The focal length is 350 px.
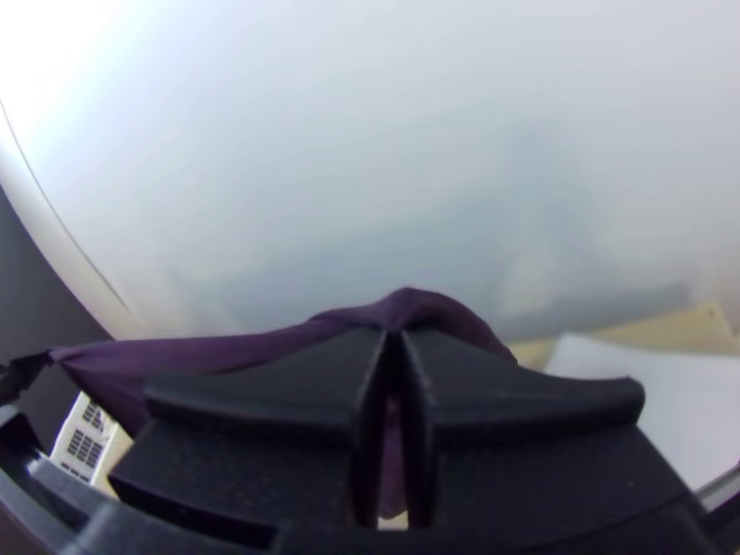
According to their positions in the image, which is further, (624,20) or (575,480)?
(624,20)

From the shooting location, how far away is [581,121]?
1.150 ft

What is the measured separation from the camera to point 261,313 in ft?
2.60

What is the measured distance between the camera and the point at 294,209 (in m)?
0.55

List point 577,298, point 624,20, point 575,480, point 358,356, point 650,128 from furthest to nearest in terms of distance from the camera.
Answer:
point 577,298, point 650,128, point 624,20, point 358,356, point 575,480

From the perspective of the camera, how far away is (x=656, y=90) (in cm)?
28.5

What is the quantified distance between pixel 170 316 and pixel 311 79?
2.785 feet

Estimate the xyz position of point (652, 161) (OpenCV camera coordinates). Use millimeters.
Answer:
(390, -149, 354)

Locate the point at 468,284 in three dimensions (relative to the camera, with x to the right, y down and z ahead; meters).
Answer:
(0.167, 0.013, 0.589)

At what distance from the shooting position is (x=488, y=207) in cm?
47.4

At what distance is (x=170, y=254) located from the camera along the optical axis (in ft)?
2.36

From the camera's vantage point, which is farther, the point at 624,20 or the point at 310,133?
the point at 310,133

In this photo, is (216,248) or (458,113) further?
(216,248)

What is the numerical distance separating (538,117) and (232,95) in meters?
0.41

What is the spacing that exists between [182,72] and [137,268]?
0.60m

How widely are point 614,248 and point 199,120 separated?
68.9 cm

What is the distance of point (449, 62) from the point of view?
343 millimetres

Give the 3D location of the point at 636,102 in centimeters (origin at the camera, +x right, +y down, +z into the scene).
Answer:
(33.3, -21.1, 30.7)

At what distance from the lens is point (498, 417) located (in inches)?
1.48

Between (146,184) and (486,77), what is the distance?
0.63 metres

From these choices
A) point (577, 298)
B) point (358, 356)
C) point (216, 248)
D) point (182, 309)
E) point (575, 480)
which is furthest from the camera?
point (182, 309)

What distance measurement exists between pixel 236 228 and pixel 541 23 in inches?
22.71

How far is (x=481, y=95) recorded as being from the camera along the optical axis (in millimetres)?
364
